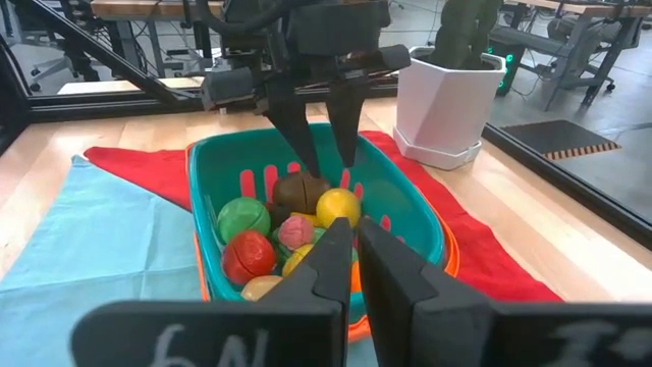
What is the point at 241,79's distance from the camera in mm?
236

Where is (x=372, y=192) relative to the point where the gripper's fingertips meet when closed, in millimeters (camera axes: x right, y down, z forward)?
(33, -9, 204)

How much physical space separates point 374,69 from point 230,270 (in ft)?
0.697

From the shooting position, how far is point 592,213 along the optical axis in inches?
16.18

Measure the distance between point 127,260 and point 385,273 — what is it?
307mm

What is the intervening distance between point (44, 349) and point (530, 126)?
341.0 cm

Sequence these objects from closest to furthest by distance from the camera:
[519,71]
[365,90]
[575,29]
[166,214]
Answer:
[365,90] < [166,214] < [575,29] < [519,71]

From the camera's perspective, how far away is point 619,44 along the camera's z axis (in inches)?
126.39

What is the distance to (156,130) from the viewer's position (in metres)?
0.522

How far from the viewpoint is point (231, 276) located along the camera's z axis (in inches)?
10.47

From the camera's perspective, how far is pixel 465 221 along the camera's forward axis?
1.226 feet

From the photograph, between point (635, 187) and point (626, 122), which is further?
point (626, 122)

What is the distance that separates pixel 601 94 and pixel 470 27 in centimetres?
452.3

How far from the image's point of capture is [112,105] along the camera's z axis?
0.549m

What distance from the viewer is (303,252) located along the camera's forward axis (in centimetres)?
27.7

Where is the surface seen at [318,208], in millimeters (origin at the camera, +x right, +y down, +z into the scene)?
(-7, 26, 322)

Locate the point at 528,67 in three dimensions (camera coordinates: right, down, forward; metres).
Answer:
(2.181, -1.229, 3.533)

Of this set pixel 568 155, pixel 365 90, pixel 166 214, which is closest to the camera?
pixel 365 90

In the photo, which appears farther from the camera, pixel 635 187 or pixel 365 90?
pixel 635 187

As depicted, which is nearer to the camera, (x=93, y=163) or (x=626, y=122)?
(x=93, y=163)

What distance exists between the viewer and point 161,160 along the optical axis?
1.451 feet

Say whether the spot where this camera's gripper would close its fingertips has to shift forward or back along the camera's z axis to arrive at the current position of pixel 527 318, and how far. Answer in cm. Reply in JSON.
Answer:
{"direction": "back", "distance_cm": 7.5}

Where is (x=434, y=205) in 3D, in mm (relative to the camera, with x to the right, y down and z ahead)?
(131, 28, 399)

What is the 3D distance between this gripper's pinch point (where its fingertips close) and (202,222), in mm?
136

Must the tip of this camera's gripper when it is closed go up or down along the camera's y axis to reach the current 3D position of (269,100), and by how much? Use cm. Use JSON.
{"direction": "up", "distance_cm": 8.0}

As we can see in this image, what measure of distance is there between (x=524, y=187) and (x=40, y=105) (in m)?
0.756

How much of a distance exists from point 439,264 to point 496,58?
35.9 cm
